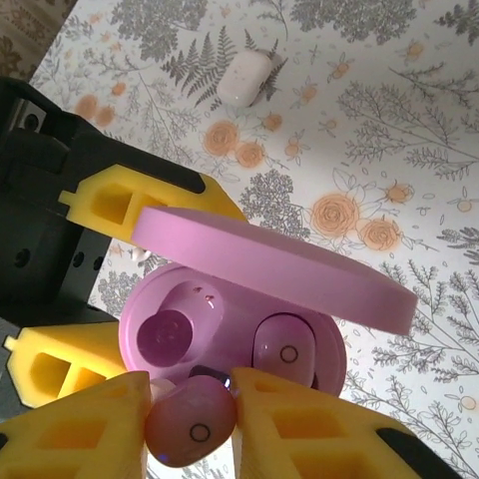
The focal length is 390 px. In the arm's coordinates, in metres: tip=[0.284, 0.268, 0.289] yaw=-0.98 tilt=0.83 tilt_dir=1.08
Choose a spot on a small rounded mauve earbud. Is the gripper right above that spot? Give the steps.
Small rounded mauve earbud: pixel (192, 419)
Going straight down, the gripper lands at: (189, 387)
Offset right in the picture ≈ 0.007 m
Offset up in the picture ≈ -0.006 m
Picture right, in the arm's axes = (cos(yaw), sin(yaw)) = (cos(-0.98), sin(-0.98)) = (0.557, -0.830)
Picture up, in the arm's axes = (-sin(yaw), cos(yaw)) = (0.830, 0.557)
Move = offset right · picture right + offset up · picture up = 0.007 · (0.557, -0.830) + (-0.006) · (0.830, 0.557) = (-0.001, -0.009) m
New position = tip + move = (0.284, 0.268) + (-0.001, -0.009) = (0.283, 0.259) m
Length of the move = √((-0.001)² + (-0.009)²) = 0.009 m
Lined up (within 0.02 m)? 0.009 < 0.02, so yes
